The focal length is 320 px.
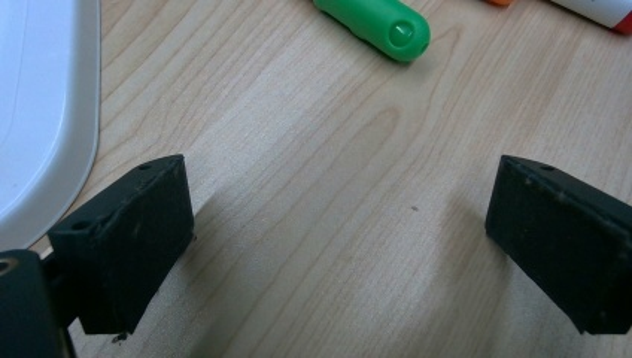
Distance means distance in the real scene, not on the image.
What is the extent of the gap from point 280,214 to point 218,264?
2.3 cm

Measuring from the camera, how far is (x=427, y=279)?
9.1 cm

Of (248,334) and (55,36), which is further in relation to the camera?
(55,36)

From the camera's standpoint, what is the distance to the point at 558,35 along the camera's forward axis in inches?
5.02

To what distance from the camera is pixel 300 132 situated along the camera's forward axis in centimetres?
10.9

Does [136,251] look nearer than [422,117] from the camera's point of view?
Yes

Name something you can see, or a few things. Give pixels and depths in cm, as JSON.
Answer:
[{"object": "white lid", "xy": [38, 112], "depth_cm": 10.0}, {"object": "light green cap", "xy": [377, 26], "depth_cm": 11.3}]

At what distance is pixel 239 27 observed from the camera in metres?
0.128

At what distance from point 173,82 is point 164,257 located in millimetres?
73

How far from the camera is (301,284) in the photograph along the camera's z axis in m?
0.090

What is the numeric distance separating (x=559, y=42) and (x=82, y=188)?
18.0 centimetres

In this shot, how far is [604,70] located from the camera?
121 mm

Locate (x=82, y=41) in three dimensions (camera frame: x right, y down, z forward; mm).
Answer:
(-86, -51, 118)

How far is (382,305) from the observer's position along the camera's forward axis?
0.088 metres

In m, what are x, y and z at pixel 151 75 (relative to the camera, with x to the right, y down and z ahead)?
(-0.061, -0.038, 0.119)

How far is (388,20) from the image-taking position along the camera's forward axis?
110 mm

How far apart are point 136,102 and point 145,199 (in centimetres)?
6.6
